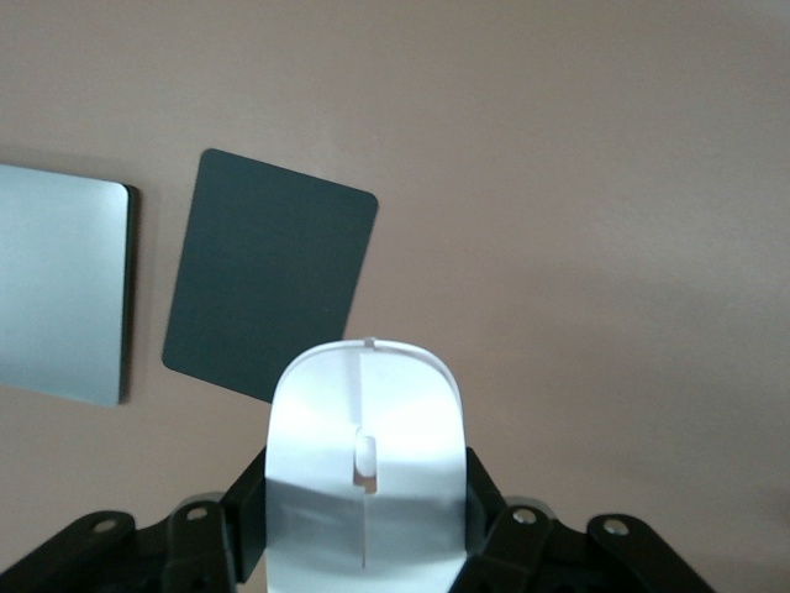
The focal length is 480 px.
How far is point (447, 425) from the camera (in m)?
0.133
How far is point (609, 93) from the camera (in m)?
0.368
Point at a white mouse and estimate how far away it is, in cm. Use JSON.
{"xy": [365, 447], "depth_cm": 13.3}
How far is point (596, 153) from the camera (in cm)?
37.6
